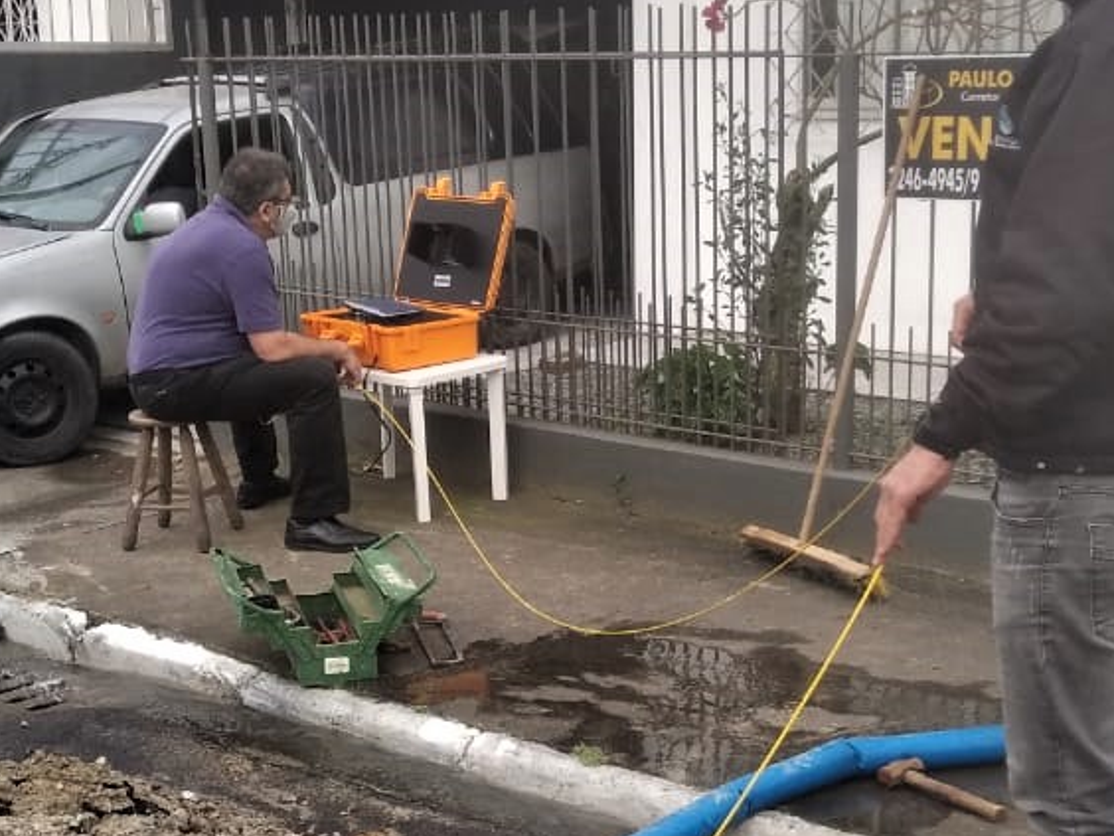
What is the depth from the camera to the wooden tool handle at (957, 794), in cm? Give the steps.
Edge pixels: (901, 769), (1003, 819)
Real size across the line of sight ≈ 29.5 cm
Apparent size = √((1003 − 901)² + (819 − 769)²) = 114 px
Focal length ≈ 1890 px
Depth = focal length × real size ÷ apparent size = 1890 × 29.5 ÷ 114 = 489.1 cm
